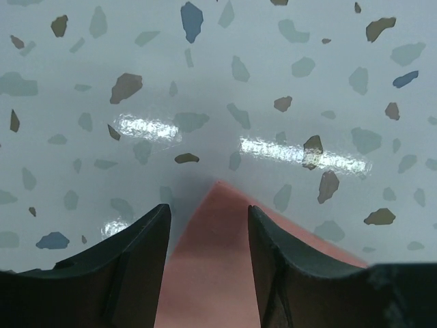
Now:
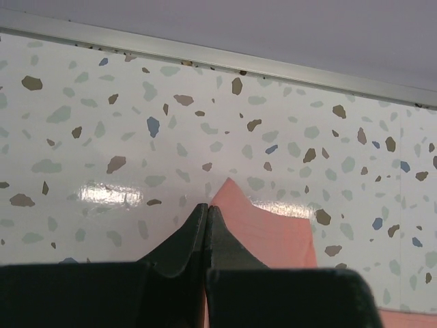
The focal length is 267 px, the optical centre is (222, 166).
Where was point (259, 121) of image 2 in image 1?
[392, 21]
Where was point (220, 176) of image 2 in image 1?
[305, 122]
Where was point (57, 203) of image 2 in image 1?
[33, 147]
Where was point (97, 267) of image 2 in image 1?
on the gripper
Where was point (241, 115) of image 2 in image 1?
[357, 8]
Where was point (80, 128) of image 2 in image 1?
[64, 18]
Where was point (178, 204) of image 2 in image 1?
[227, 165]
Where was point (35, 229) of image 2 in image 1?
[5, 185]
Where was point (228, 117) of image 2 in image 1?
[332, 11]
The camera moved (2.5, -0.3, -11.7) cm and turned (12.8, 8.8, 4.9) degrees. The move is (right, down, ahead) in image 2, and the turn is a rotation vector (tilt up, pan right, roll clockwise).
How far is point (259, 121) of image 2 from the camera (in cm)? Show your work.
In image 1: (392, 21)
Lens distortion: small
Without the rotation = (392, 21) rotated by (-12.8, -8.8, -4.9) degrees = (319, 88)
Disparity in x = 319 - 259 = 60 px
Pixels from centre = 319 - 222 = 97 px
Depth = (focal length × move right - pixels from centre × move ahead) / disparity = (267 × 2.5 - 97 × (-11.7)) / 60 = (667.5 - (-1134.9)) / 60 = 1802.4 / 60 = 30.0 cm
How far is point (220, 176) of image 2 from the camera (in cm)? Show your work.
In image 1: (305, 122)
Lens distortion: small
Without the rotation = (305, 122) rotated by (-12.8, -8.8, -4.9) degrees = (260, 178)
Disparity in x = 260 - 220 = 40 px
Pixels from centre = 260 - 222 = 38 px
Depth = (focal length × move right - pixels from centre × move ahead) / disparity = (267 × 2.5 - 38 × (-11.7)) / 40 = (667.5 - (-444.6)) / 40 = 1112.1 / 40 = 27.8 cm
